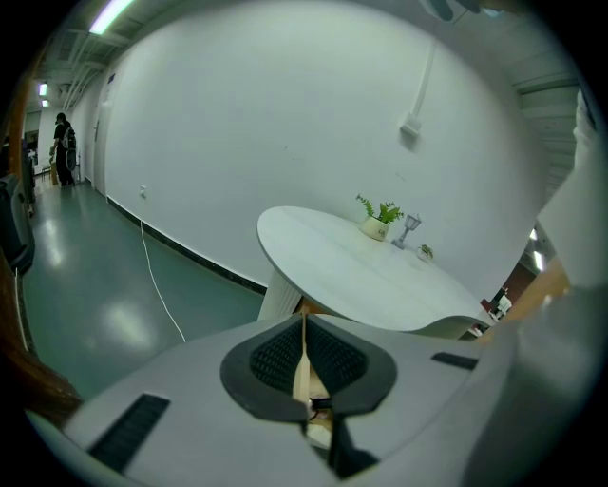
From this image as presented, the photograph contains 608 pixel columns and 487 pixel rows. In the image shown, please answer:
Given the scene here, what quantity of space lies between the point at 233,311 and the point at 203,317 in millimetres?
194

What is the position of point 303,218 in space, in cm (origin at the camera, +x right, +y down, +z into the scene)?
(-0.3, -8.2, 45.7)

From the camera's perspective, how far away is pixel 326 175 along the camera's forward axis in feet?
2.174

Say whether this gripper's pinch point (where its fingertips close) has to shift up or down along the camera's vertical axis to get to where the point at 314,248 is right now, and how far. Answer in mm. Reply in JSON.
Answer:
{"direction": "up", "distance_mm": 43}

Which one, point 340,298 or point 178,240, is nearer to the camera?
point 340,298

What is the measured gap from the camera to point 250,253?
0.890m

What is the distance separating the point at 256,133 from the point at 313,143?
309 mm

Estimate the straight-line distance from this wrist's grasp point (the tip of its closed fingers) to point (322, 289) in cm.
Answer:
8.7

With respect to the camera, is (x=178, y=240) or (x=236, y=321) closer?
(x=236, y=321)

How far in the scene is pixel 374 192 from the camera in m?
0.660

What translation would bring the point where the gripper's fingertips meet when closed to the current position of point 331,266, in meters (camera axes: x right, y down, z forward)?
(0.041, -0.011, 0.149)

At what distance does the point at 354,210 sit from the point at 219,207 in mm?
787

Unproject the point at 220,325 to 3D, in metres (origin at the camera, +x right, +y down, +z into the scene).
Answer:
(-0.513, 0.504, 0.737)

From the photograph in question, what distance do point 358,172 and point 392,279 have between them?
21.44 inches

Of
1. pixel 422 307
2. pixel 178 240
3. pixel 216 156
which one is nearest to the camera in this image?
pixel 422 307

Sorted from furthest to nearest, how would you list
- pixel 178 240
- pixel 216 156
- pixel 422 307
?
1. pixel 178 240
2. pixel 216 156
3. pixel 422 307

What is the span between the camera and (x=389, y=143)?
0.559 meters

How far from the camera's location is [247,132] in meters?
0.618

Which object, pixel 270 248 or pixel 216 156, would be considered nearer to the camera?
pixel 270 248

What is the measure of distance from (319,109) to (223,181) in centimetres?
64.0

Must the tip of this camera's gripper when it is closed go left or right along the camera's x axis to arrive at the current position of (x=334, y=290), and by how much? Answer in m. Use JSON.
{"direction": "right", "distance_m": 0.036}

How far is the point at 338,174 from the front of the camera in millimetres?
653

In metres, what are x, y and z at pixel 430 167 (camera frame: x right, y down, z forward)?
(0.668, -0.402, 0.562)

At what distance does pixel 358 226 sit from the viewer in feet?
2.245

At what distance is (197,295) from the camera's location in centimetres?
81.4

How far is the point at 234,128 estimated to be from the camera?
2.008ft

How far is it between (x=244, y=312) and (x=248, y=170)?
2.916ft
